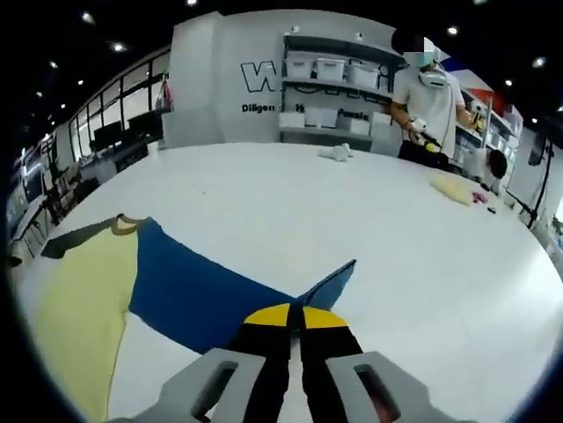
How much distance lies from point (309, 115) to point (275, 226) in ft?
6.553

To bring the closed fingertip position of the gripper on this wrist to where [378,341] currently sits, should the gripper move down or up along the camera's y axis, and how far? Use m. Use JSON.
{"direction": "down", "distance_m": 0.084}

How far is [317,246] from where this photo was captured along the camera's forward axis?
0.299m

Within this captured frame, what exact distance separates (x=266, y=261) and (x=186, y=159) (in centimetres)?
68.4

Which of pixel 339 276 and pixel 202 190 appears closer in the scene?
pixel 339 276

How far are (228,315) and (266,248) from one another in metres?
0.127

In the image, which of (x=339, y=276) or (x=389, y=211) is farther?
(x=389, y=211)

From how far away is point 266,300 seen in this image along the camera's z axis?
0.211 m

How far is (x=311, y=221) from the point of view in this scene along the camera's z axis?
0.356 m

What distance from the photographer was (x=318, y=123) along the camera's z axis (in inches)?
76.72

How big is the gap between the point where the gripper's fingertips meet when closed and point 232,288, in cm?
13.2

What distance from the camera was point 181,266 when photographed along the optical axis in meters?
0.240

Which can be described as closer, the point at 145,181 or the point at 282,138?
the point at 145,181

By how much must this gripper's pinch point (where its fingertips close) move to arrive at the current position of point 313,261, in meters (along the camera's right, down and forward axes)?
(0.021, 0.005, 0.145)

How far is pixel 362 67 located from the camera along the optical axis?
1.331 meters

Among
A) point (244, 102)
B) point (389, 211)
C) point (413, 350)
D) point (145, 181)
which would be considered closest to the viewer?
point (413, 350)

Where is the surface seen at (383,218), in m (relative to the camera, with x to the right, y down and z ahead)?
(0.199, -0.004, 0.375)

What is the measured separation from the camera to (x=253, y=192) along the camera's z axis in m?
0.443

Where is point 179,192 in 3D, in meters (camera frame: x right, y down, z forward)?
(-0.305, -0.077, 0.439)

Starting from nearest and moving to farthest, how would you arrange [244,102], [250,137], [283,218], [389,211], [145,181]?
[283,218] → [389,211] → [145,181] → [244,102] → [250,137]

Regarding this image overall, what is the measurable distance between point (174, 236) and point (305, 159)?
0.546 meters

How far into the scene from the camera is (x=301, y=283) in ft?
0.784

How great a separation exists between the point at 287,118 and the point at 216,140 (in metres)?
0.898

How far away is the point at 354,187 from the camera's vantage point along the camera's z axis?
1.642ft

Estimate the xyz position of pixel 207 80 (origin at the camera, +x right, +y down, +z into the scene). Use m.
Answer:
(-1.104, -1.825, 1.731)

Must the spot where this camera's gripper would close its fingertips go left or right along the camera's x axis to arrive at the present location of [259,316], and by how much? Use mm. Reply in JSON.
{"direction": "left", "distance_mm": 29}

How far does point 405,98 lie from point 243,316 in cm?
123.9
